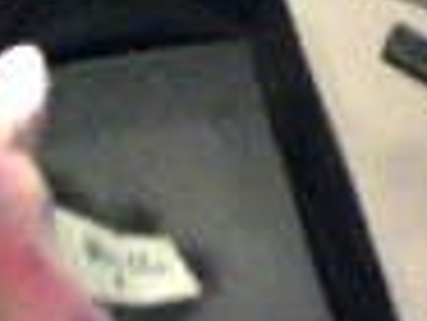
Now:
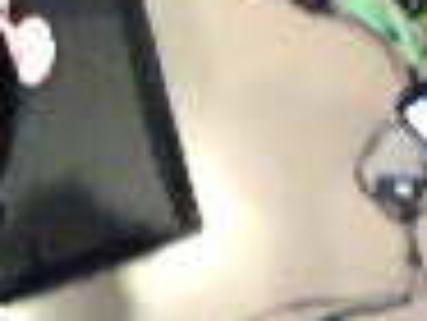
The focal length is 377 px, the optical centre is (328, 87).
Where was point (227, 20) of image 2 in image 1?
[377, 116]
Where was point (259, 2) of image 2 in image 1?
[403, 90]
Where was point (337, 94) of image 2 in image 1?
out of view
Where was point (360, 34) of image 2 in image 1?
out of view
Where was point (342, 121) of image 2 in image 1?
out of view
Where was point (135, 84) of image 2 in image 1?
[290, 196]
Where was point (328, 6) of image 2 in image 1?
out of view
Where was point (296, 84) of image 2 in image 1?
out of view
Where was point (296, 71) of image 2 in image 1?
out of view
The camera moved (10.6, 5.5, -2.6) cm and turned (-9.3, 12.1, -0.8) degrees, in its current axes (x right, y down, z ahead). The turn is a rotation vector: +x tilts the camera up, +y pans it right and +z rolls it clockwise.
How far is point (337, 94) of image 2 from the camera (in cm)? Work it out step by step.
In image 1: out of view, so can't triangulate
Depth by eye: about 58.6 cm
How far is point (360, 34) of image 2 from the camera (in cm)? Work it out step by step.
In image 1: out of view, so can't triangulate
Depth by eye: about 65.4 cm
